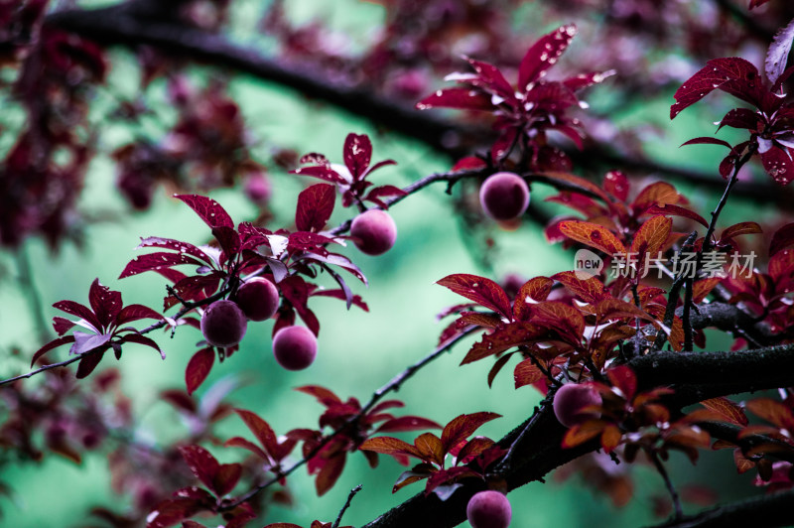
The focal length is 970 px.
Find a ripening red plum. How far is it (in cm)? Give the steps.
Location: (575, 403)
Opposite edges: (556, 416), (595, 389)
Size in the image = √((595 - 556)² + (416 - 389)²) = 47 px
Physical size ≈ 2.5 cm
Distance from the camera = focal length · physical size / size in the image = 970 · 2.5 / 47 = 51.6 cm
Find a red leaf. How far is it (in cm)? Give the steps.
Location: (504, 340)
Opposite edges: (461, 361), (545, 329)
Size in the image = √((545 - 461)² + (361 - 329)²) = 90 px
Physical size ≈ 4.8 cm
Distance from the camera = focal length · physical size / size in the image = 970 · 4.8 / 90 = 51.7 cm
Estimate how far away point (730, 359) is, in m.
0.52
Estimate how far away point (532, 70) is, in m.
0.68
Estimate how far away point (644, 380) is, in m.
0.52
